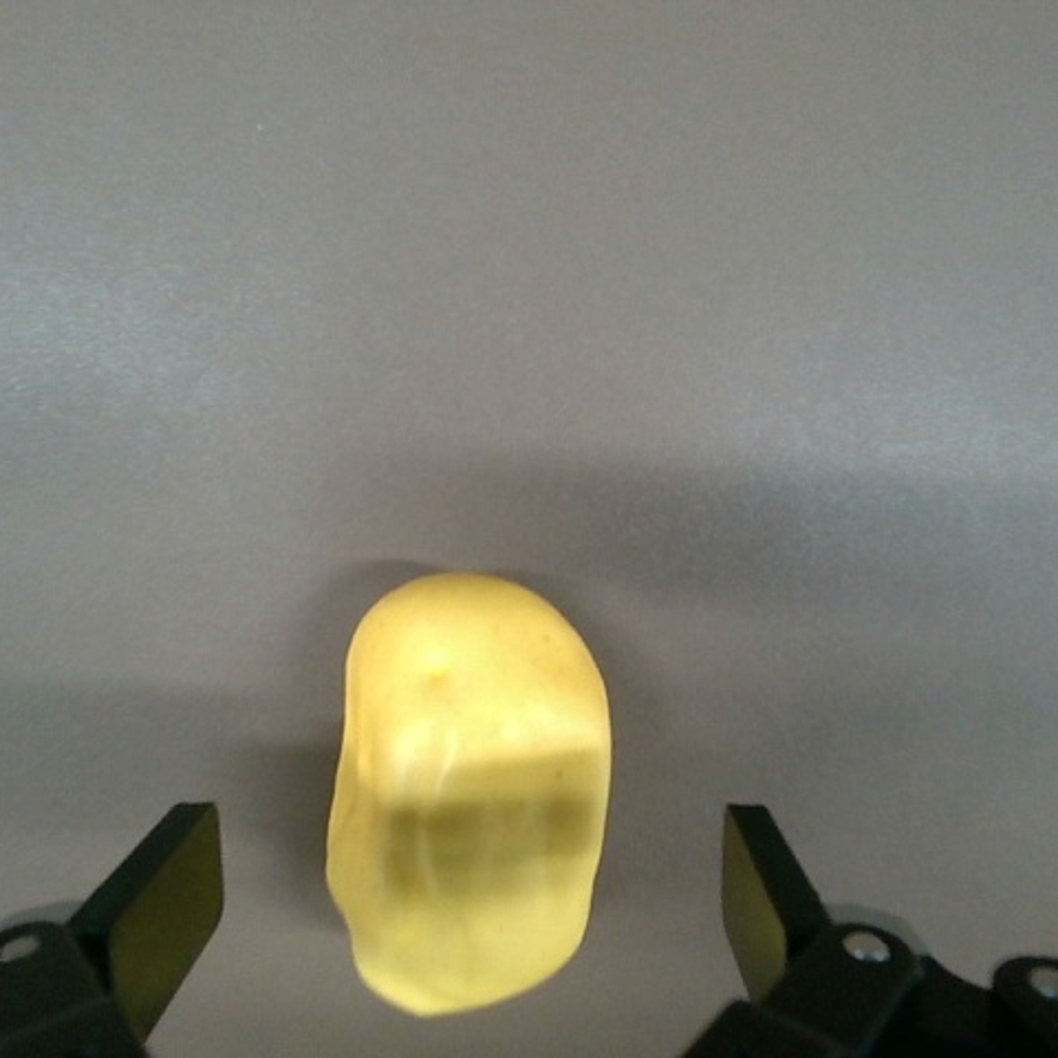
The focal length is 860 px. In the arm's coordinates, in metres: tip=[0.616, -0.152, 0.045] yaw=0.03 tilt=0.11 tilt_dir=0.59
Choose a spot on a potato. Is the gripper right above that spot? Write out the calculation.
Potato: pixel (468, 821)
Going straight down, the gripper lands at: (473, 861)
Gap right in the picture ≈ -0.001 m
Gap up in the picture ≈ 0.011 m
Picture right, in the arm's axes = (cos(yaw), sin(yaw)) = (cos(0.03), sin(0.03)) = (1.000, 0.030)
Picture up, in the arm's axes = (-sin(yaw), cos(yaw)) = (-0.030, 1.000)
Move = gap right × picture right + gap up × picture up = -0.001 × (1.000, 0.030) + 0.011 × (-0.030, 1.000) = (-0.001, 0.011) m
New position = tip + move = (0.616, -0.152) + (-0.001, 0.011) = (0.615, -0.141) m
Distance to move = √((-0.001)² + 0.011²) = 0.011 m
Lined up (within 0.02 m)? 0.011 < 0.02, so yes
